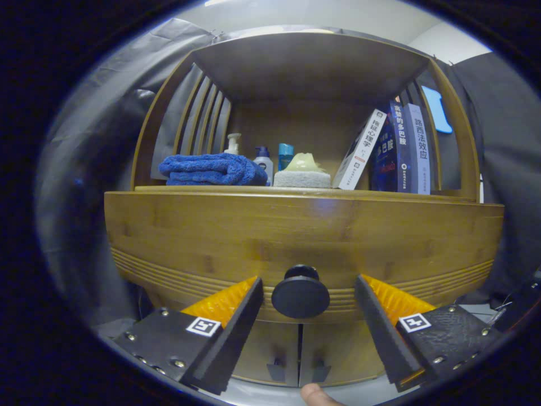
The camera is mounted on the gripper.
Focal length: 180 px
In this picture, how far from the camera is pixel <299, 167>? Approximately 21.5 cm
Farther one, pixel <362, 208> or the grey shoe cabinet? There isn't a grey shoe cabinet in this view.
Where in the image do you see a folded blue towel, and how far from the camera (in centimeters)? <213, 169>, 26.6 cm
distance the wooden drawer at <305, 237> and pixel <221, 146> Approximately 50.7 cm
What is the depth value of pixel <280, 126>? Approximately 55.2 cm
